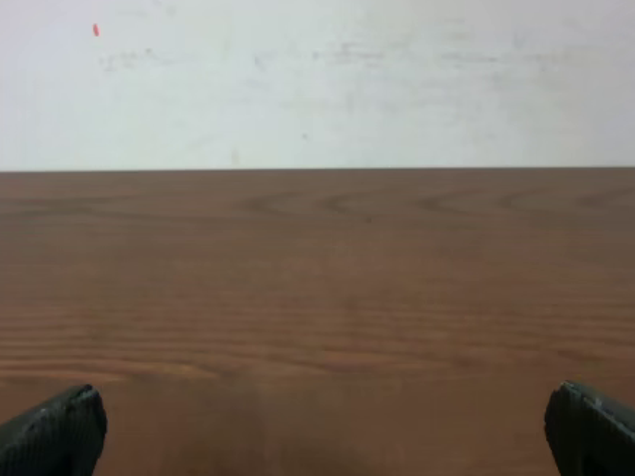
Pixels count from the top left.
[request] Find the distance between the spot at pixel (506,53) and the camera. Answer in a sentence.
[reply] From the viewpoint of this photo, the spot at pixel (506,53) is 0.556m away.
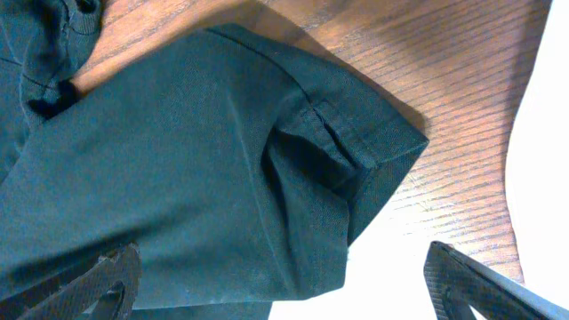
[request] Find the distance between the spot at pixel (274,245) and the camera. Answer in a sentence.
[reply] From the viewpoint of this photo, the spot at pixel (274,245) is 0.174m away.
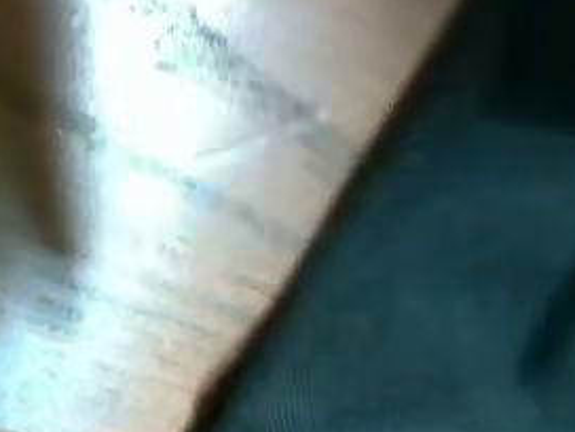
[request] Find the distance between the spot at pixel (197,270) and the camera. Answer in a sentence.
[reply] From the viewpoint of this photo, the spot at pixel (197,270) is 0.092m away.
